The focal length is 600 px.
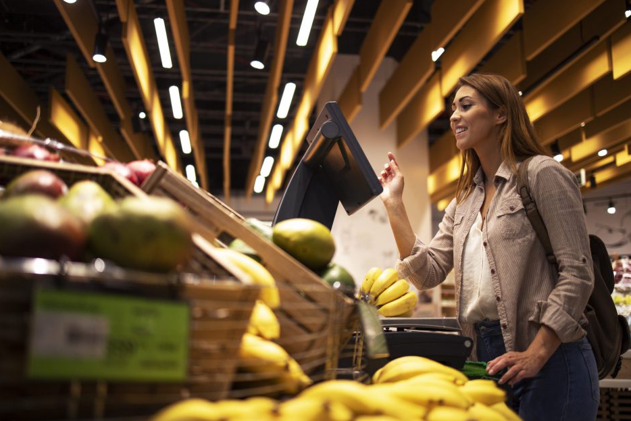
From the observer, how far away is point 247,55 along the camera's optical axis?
8.51m

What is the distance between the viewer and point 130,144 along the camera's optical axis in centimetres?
947

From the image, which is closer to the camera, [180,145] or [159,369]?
[159,369]

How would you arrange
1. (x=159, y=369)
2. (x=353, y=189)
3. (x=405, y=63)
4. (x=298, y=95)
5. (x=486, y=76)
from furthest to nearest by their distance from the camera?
(x=298, y=95)
(x=405, y=63)
(x=486, y=76)
(x=353, y=189)
(x=159, y=369)

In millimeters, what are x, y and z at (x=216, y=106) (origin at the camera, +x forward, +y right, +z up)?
(11012, -1818, 1911)

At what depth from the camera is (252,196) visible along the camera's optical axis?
1475 cm

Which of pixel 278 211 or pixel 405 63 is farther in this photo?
pixel 405 63

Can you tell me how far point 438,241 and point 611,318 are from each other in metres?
0.69

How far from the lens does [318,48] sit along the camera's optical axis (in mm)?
6301

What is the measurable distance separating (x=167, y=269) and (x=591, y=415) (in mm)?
1532

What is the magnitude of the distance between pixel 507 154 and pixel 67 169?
1484mm

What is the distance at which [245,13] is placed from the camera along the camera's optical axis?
24.7 feet

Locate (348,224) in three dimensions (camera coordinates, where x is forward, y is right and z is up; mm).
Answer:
(7778, 425, -184)

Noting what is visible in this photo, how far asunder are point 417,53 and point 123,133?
475 centimetres

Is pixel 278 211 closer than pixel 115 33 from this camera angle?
Yes

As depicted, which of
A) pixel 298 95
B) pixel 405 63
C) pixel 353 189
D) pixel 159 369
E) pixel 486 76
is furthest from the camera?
pixel 298 95

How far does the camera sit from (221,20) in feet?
24.0

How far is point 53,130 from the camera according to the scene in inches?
368

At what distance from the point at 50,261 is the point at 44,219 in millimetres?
51

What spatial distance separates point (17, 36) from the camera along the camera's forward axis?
7874 millimetres

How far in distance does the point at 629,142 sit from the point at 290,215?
321 inches

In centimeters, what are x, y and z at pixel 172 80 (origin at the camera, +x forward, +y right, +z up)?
(857, -204, 186)

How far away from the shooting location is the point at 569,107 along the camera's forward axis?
722 cm
